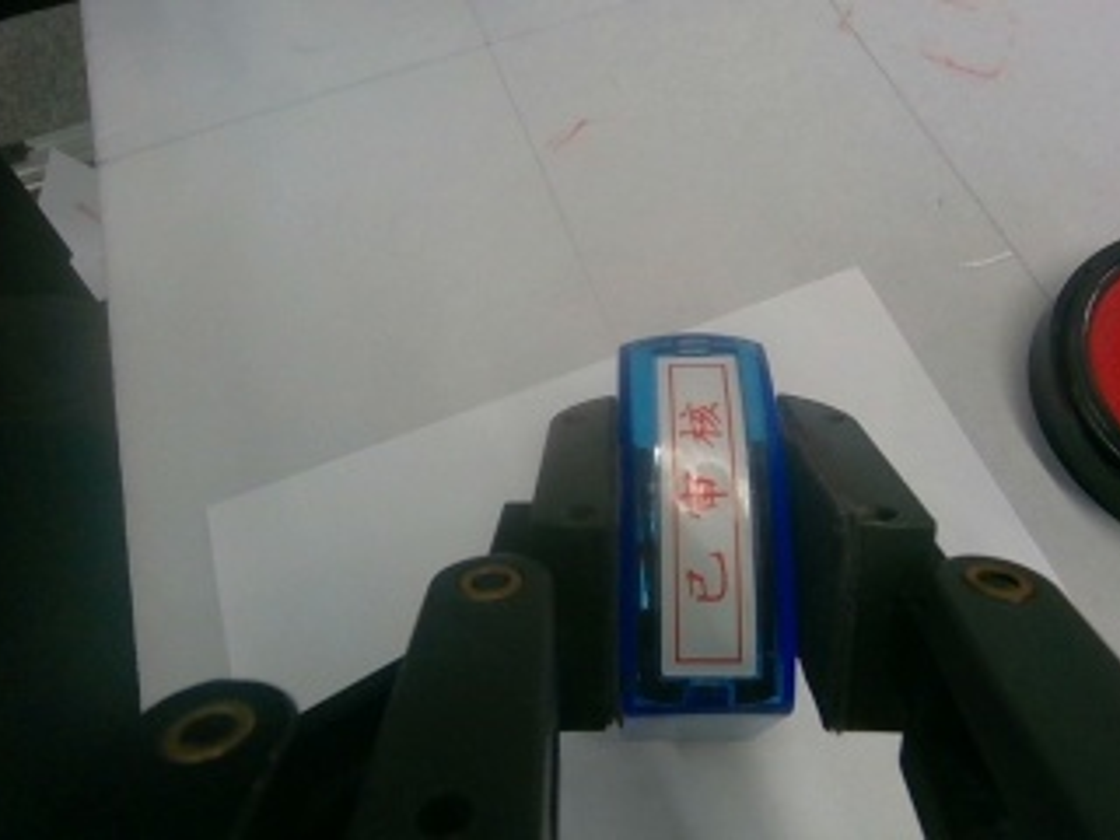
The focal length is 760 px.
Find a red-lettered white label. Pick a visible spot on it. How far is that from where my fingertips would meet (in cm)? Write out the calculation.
Where the fingertips would meet: at (688, 477), depth ≈ 11.2 cm
Red-lettered white label: at (708, 586), depth ≈ 8.6 cm
Ahead = object depth - fingertip depth = 8.6 - 11.2 = -2.6 cm
Right of the fingertips ≈ 0.0 cm
Down from the fingertips ≈ 1.1 cm
Distance = √(ahead² + right² + down²) = √((-2.6)² + 0.0² + 1.1²) = 2.8 cm
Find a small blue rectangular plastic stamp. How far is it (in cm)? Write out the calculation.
Pixel: (705, 495)
Opposite edges: (707, 337), (707, 736)
Apparent span = 736 - 337 = 399 px
Physical span ≈ 4.9 cm
Distance from the camera = focal length × physical span / apparent span = 760 × 4.9 / 399 = 9.3 cm
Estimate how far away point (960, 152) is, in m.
0.18
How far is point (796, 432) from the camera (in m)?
0.09
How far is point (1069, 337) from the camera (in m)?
0.15
